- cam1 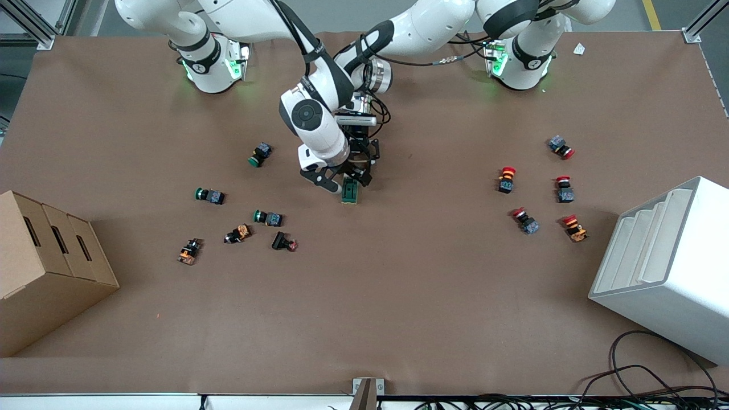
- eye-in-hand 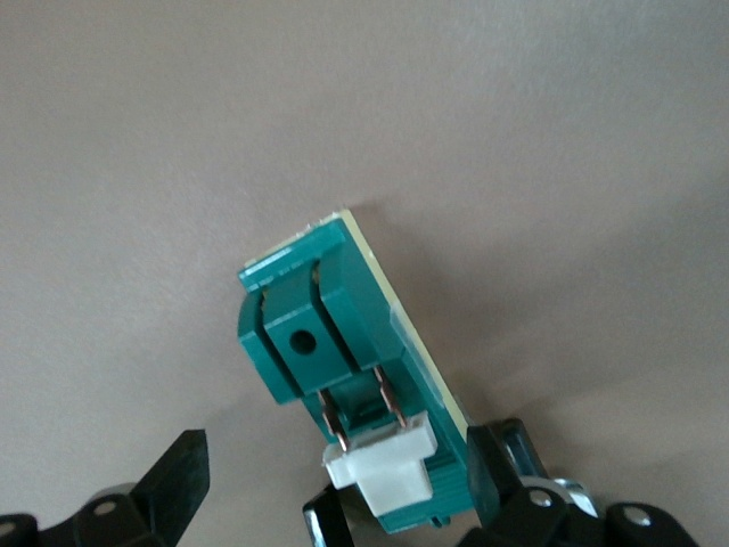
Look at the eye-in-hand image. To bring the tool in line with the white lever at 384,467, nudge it right.
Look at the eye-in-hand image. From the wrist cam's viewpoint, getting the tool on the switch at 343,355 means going up.
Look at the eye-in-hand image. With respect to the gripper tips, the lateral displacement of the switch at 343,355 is 0.003 meters to the right.
